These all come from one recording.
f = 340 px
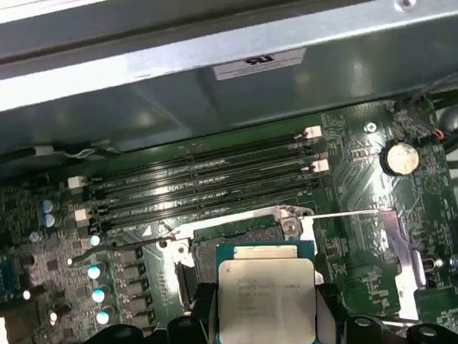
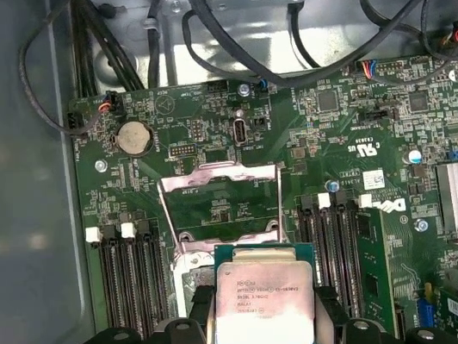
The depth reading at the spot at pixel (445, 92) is 8 inches.
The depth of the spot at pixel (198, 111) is 8 inches.
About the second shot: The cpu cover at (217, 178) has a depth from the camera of 8 inches.
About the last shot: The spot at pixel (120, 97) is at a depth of 8 inches.
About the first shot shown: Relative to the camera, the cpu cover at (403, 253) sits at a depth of 8 inches.
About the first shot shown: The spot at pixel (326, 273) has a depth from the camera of 8 inches.
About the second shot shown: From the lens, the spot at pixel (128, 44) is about 9 inches away.
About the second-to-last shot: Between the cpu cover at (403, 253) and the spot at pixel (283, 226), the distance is 3 inches.
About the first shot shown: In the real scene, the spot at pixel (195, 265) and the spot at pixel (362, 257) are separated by 4 inches, point to point.
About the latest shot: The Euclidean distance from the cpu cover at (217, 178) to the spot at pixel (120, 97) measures 3 inches.
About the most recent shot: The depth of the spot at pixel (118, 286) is 8 inches.
